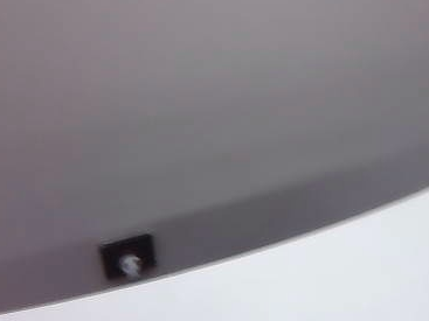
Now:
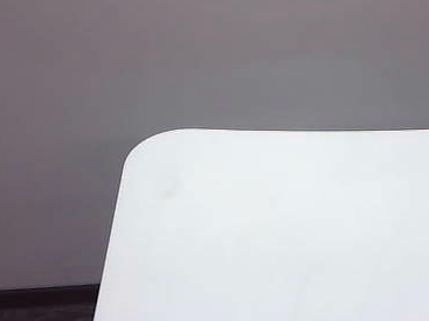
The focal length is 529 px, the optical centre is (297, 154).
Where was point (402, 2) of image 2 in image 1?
[193, 98]
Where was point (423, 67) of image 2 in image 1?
[226, 149]
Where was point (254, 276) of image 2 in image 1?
out of view
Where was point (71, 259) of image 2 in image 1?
out of view
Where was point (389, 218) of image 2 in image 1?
out of view
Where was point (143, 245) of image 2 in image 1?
out of view
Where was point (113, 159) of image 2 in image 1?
out of view
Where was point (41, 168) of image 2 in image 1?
out of view
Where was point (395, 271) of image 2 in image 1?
out of view
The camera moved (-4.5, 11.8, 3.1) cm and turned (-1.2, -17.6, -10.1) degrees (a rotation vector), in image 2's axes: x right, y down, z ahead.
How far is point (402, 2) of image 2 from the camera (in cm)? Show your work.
In image 1: (193, 98)
Lens distortion: small
With the camera's turn undone = (193, 98) rotated by (1.2, 17.6, 10.1) degrees = (369, 84)
Shift in y = 84 − 2 = 82 px
Pixels from centre = 84 − 154 = -70 px
Depth = (focal length × move down − pixels from centre × move ahead) ÷ shift = (529 × 11.8 − (-70) × 3.1) ÷ 82 = (6242.2 − (-217)) ÷ 82 = 6459.2 ÷ 82 = 78.8 cm
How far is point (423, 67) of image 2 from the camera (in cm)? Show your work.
In image 1: (226, 149)
Lens distortion: small
With the camera's turn undone = (226, 149) rotated by (1.2, 17.6, 10.1) degrees = (392, 140)
Shift in y = 140 − 67 = 73 px
Pixels from centre = 140 − 154 = -14 px
Depth = (focal length × move down − pixels from centre × move ahead) ÷ shift = (529 × 11.8 − (-14) × 3.1) ÷ 73 = (6242.2 − (-43.4)) ÷ 73 = 6285.6 ÷ 73 = 86.1 cm
